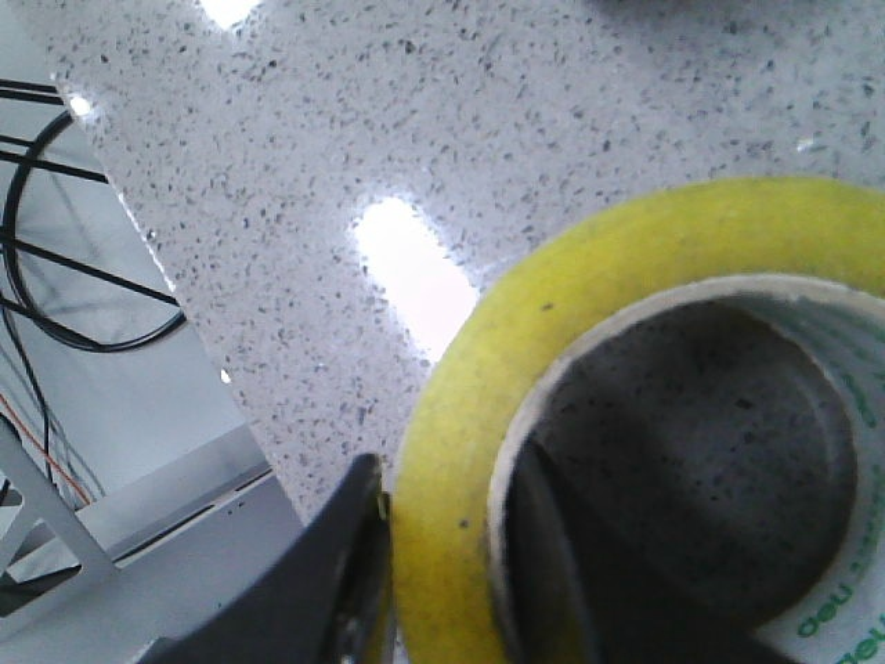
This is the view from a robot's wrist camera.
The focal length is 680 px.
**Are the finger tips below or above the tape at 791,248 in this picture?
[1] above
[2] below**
[2] below

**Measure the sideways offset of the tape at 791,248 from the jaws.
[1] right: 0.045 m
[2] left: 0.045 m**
[1] right: 0.045 m

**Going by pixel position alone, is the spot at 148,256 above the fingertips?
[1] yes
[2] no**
[1] yes

